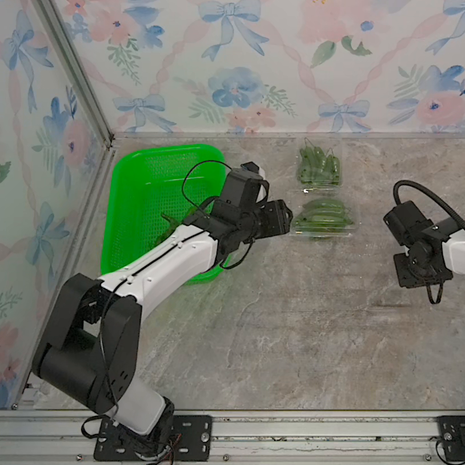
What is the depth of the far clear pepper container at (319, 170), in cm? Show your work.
Opposite edges: (295, 166), (343, 175)
Actual size ≈ 12.8 cm
Apparent size = sqrt((343 - 295)^2 + (175 - 166)^2) = 49 px
Focal length ≈ 430 px
Depth = focal length * actual size / apparent size = 430 * 12.8 / 49 = 112.3 cm
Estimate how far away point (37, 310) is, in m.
0.943
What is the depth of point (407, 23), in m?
1.002
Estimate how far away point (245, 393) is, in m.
0.810
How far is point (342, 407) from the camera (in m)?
0.797
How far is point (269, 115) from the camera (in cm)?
121.2
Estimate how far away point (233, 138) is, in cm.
123.2
